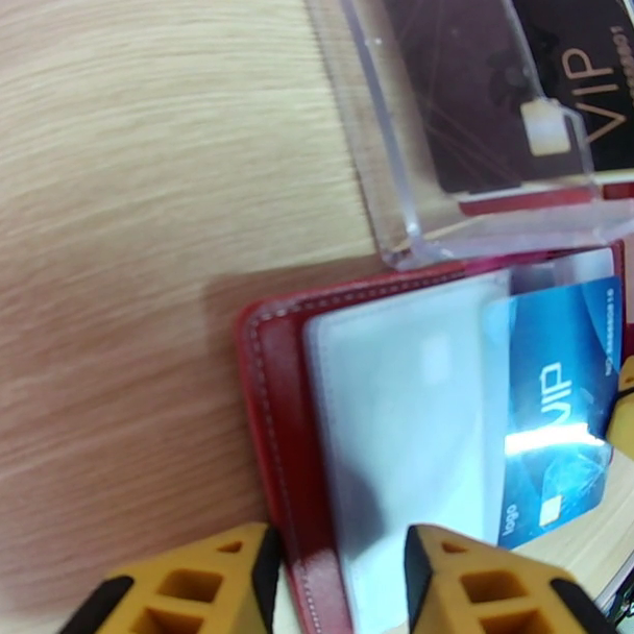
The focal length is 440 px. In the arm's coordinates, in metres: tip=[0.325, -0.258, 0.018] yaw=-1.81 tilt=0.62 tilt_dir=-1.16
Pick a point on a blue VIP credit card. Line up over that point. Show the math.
Blue VIP credit card: at (552, 397)
Where the gripper would land: (345, 538)
Gap right in the picture ≈ 0.063 m
Gap up in the picture ≈ 0.026 m
Picture right, in the arm's axes = (cos(yaw), sin(yaw)) = (cos(-1.81), sin(-1.81)) = (-0.237, -0.972)
Picture up, in the arm's axes = (-sin(yaw), cos(yaw)) = (0.972, -0.237)
Move = gap right * picture right + gap up * picture up = 0.063 * (-0.237, -0.972) + 0.026 * (0.972, -0.237) = (0.010, -0.067) m
Target = tip + move = (0.325, -0.258) + (0.010, -0.067) = (0.335, -0.325) m
Length of the move = sqrt(0.010^2 + (-0.067)^2) = 0.068 m
Lined up to begin with (within 0.02 m)? 0.068 >= 0.02, so no
